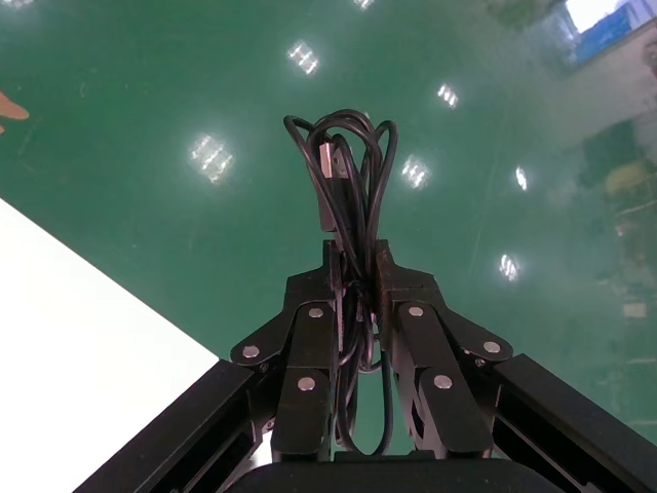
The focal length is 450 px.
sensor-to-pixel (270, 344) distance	0.11 metres
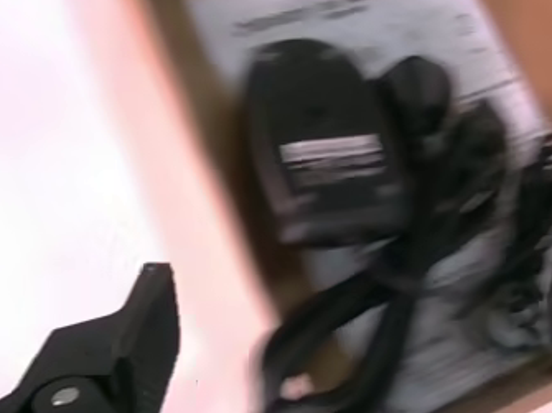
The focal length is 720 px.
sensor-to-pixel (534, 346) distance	0.29 metres
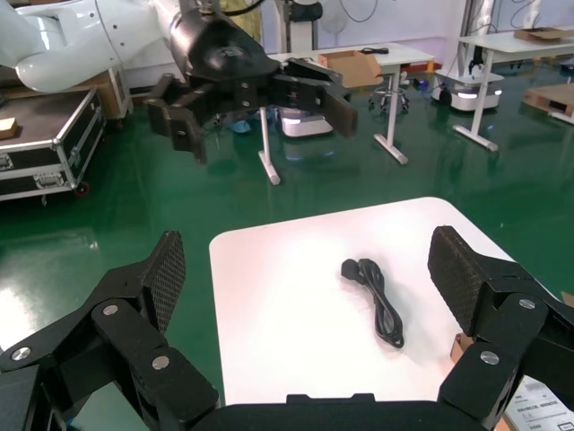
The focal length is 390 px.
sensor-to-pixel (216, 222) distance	2.12 metres
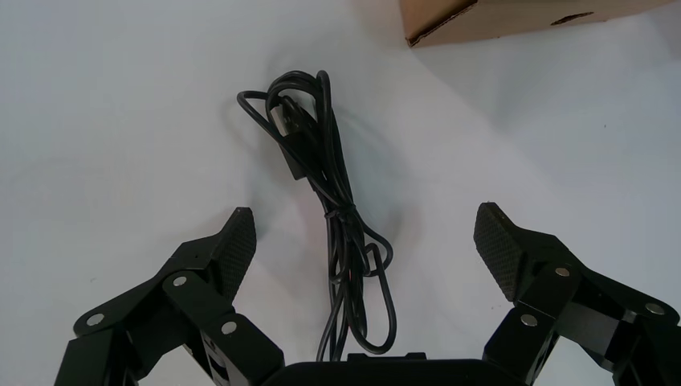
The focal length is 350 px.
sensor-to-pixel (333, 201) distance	0.15 metres
